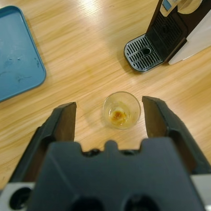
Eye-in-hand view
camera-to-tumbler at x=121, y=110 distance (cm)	32.9
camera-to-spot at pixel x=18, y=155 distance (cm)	30.5
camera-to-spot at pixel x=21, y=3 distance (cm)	38.3
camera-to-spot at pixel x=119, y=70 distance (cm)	35.0
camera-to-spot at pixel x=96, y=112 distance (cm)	32.8
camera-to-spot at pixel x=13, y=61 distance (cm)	34.7
